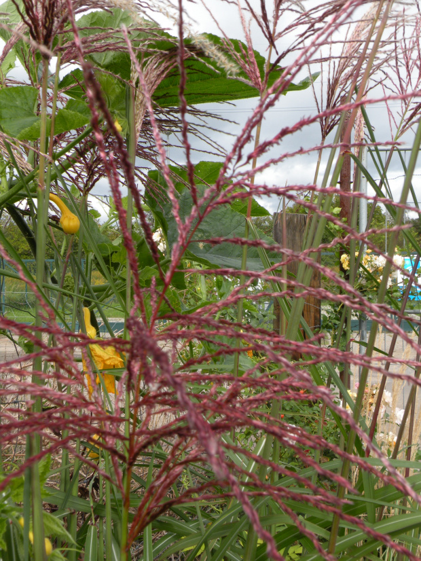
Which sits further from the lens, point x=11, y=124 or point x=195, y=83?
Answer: Point x=195, y=83
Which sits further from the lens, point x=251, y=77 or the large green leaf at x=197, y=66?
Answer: The large green leaf at x=197, y=66
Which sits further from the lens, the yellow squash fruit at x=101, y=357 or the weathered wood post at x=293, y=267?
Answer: The weathered wood post
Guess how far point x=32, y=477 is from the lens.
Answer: 49.3 centimetres
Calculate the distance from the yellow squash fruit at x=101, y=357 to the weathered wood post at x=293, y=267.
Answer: 128.0 centimetres
